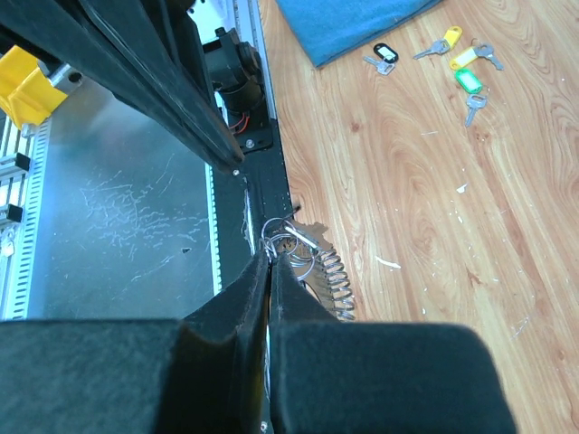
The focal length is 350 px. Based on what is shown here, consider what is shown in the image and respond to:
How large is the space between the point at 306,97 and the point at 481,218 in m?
0.319

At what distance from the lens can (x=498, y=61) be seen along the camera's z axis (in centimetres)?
50.3

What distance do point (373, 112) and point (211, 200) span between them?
282mm

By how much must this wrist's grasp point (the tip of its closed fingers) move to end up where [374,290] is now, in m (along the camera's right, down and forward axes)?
(0.117, 0.076, 0.296)

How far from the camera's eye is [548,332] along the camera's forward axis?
15.03 inches

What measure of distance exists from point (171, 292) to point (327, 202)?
0.264 metres

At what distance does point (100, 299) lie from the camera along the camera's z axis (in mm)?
544

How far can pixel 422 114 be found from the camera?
50.9 cm

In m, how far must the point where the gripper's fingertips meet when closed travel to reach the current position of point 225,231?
0.386

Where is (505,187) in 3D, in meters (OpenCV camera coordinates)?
(0.278, -0.035, 0.444)

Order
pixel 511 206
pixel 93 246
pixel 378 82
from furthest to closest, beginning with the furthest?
1. pixel 93 246
2. pixel 378 82
3. pixel 511 206

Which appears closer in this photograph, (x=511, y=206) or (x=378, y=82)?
(x=511, y=206)

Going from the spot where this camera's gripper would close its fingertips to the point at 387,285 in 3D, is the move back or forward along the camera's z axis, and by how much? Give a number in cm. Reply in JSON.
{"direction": "forward", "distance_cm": 29.4}

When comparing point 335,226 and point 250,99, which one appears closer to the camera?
point 335,226

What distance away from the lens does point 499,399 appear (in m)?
0.030

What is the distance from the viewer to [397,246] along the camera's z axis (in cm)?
45.5

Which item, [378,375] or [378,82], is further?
[378,82]

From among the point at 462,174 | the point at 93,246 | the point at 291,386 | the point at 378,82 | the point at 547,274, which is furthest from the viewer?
the point at 93,246

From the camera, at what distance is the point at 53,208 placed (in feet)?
2.092

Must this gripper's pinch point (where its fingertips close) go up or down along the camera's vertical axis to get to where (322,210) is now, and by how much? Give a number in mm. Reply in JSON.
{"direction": "up", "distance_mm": 26}

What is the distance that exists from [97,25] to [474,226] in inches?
17.60

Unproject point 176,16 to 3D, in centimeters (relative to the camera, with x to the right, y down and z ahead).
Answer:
(-4.1, -7.3, 12.9)

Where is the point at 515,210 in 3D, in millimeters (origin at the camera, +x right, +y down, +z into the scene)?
(283, -6, 432)

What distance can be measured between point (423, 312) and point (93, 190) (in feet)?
1.876

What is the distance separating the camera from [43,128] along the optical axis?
720 millimetres

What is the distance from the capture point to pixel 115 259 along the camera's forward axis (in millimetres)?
561

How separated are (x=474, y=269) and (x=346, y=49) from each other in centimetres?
39.1
